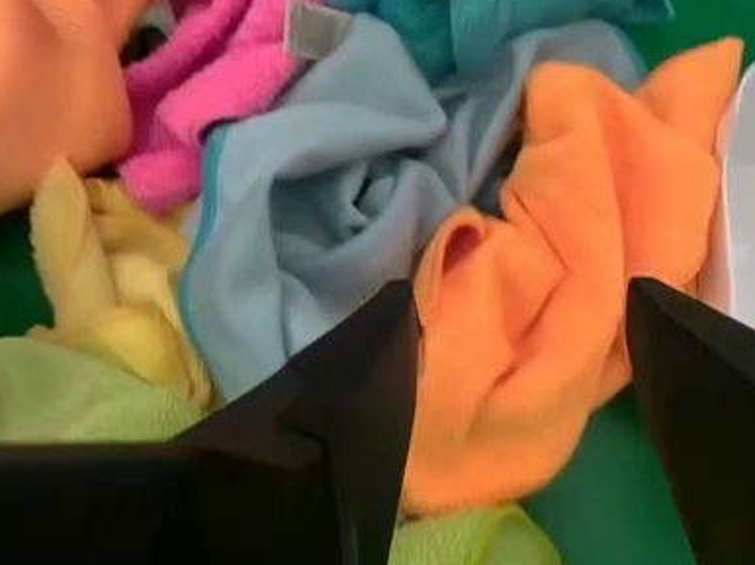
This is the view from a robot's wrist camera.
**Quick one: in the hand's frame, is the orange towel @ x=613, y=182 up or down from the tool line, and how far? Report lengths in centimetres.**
The TCP, moving up or down in the gripper frame to center on the orange towel @ x=613, y=182, needs to go 2.3 centimetres down.

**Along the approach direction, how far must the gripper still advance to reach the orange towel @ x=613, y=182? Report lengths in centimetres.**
The along-axis distance from the fingertips to the orange towel @ x=613, y=182 works out to 14.4 centimetres.

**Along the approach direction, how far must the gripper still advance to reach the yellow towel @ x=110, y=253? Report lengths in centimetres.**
The along-axis distance from the fingertips to the yellow towel @ x=110, y=253 works out to 14.7 centimetres.

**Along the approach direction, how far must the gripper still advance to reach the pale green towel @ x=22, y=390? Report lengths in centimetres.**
The along-axis distance from the fingertips to the pale green towel @ x=22, y=390 works out to 9.9 centimetres.

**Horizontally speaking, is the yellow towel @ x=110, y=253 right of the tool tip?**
No.

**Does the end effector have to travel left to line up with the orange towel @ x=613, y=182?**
No.

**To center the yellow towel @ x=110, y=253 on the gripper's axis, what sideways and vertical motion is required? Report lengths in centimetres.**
The alignment correction needed for the yellow towel @ x=110, y=253 in the gripper's own frame is 15.8 centimetres left and 5.5 centimetres down.

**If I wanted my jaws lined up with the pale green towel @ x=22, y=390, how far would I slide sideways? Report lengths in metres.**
The lateral move that lines the hand up with the pale green towel @ x=22, y=390 is 0.173 metres left.

